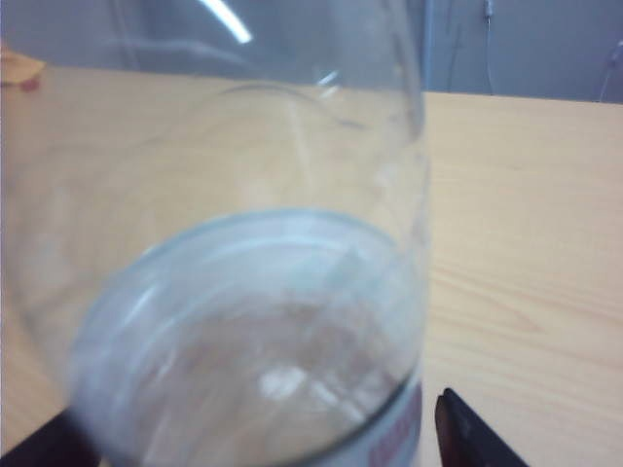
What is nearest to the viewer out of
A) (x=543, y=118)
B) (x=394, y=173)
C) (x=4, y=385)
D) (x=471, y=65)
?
(x=4, y=385)

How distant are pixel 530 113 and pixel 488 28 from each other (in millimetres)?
1240

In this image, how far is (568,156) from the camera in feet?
1.29

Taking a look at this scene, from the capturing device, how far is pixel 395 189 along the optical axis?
1.226 ft

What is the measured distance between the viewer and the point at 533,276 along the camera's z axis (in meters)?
0.27

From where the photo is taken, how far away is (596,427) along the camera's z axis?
0.617ft

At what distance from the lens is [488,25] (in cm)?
152.0

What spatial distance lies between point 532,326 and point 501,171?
7.16 inches

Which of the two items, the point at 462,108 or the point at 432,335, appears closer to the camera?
the point at 432,335

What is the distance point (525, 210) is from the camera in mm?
328

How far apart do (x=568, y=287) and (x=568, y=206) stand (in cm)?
9.4

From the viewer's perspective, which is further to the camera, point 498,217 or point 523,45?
point 523,45

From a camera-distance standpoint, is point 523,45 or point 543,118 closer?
point 543,118

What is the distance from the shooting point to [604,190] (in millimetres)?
343

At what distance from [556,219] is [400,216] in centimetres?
10.9

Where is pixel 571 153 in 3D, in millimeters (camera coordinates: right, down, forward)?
(227, -70, 397)

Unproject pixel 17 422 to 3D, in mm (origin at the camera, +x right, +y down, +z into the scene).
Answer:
(-146, 93, 215)

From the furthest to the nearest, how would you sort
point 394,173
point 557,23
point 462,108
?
point 557,23 > point 462,108 > point 394,173

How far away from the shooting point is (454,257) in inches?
11.45

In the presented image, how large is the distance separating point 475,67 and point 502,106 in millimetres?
1246

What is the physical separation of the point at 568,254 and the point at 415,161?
16.6cm

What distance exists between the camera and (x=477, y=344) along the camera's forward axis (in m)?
0.23

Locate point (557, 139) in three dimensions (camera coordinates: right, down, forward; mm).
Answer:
(228, -88, 423)
